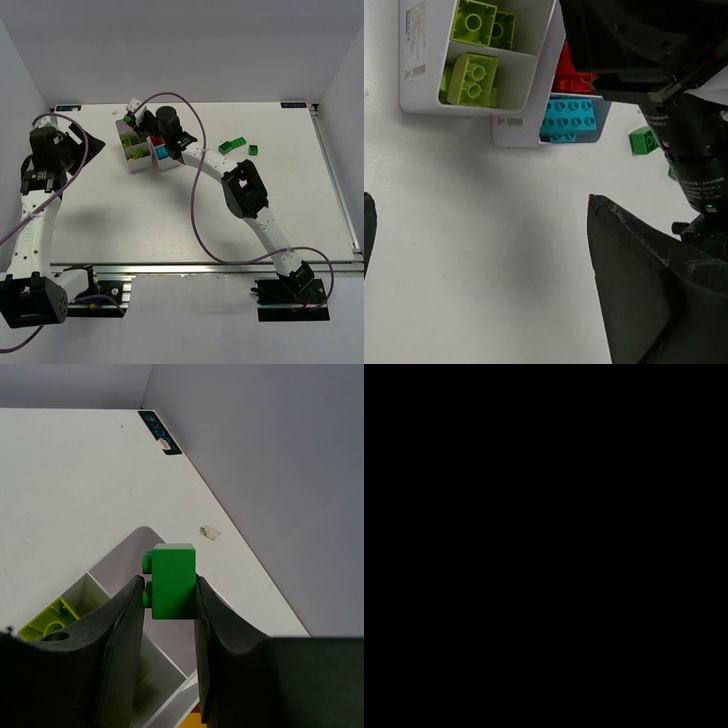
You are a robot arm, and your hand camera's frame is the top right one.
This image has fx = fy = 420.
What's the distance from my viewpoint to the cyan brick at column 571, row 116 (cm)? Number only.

41.4

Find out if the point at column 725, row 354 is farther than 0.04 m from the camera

yes

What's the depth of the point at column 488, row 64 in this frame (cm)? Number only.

36.0

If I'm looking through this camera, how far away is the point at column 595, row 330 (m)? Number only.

0.587

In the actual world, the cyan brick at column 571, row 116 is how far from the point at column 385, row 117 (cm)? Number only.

17.5

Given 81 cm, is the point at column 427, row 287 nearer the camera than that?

yes

